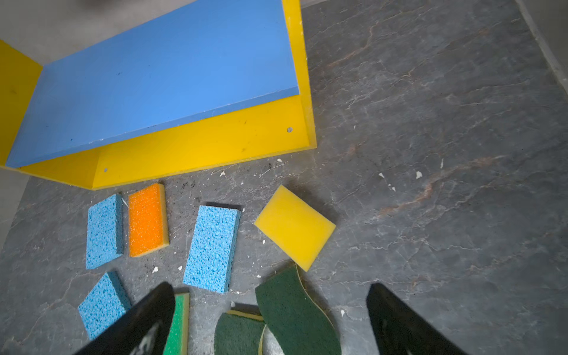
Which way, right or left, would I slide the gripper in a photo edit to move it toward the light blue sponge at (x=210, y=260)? left
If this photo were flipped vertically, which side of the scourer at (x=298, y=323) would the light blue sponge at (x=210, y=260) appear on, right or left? left
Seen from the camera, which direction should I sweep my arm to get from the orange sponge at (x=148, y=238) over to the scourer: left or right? right
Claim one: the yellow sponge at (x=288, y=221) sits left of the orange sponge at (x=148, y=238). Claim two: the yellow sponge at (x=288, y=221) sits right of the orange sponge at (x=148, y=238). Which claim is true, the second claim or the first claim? the second claim
